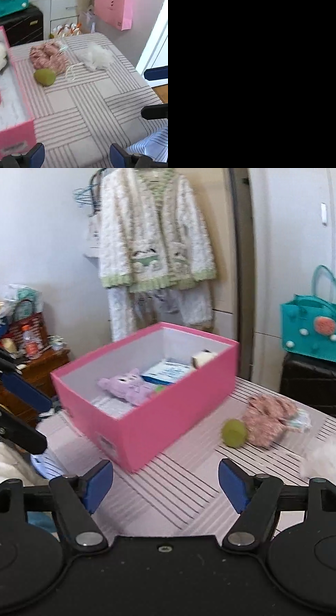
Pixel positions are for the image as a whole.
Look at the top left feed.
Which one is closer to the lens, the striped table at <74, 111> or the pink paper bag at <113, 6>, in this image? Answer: The striped table.
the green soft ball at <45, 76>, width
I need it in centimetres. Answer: 5.3 cm.
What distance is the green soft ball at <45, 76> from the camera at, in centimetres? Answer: 40.1 cm.
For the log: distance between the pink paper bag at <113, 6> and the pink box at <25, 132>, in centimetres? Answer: 98.8 cm.
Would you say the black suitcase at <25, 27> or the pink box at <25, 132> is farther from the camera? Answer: The black suitcase.
